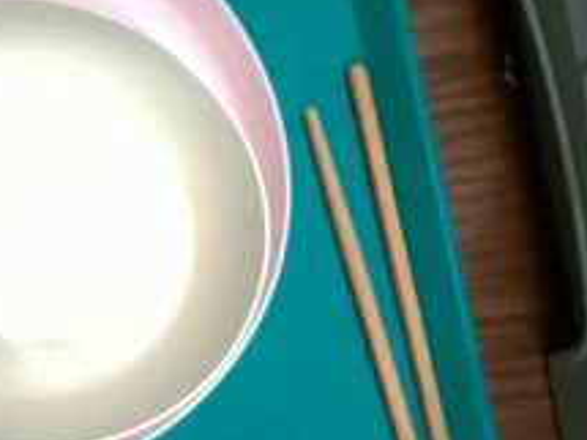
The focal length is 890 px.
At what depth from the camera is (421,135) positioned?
0.327 metres

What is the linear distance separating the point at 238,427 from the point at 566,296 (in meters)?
0.144

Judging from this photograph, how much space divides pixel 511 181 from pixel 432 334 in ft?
0.246

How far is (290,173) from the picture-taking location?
32.1cm

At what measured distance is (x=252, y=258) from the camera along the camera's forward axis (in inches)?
10.88

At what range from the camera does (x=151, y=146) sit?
0.996 feet

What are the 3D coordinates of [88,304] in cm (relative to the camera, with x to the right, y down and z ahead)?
(-6.2, 2.7, 28.9)

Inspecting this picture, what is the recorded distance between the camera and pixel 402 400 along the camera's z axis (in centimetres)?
31.7

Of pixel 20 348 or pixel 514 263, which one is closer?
pixel 20 348

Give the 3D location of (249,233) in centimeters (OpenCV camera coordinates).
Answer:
(-1.2, 0.5, 27.8)

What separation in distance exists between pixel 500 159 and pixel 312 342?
0.360ft

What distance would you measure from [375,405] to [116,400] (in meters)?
0.091

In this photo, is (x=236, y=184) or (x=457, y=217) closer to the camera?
(x=236, y=184)

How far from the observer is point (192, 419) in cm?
29.8

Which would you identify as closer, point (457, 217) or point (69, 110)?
point (69, 110)

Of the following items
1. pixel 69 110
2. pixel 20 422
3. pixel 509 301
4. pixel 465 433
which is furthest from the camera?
pixel 509 301

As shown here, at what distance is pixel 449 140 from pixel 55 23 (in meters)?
0.148

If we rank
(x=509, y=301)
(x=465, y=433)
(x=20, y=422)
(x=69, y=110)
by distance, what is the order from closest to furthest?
(x=20, y=422) < (x=69, y=110) < (x=465, y=433) < (x=509, y=301)

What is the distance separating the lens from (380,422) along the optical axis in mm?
318

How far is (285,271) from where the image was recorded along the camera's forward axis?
315 millimetres

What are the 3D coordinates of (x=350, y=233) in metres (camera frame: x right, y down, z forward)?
(0.021, 0.005, 0.321)

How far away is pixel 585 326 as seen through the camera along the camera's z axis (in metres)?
0.320

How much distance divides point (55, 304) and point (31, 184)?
0.122ft
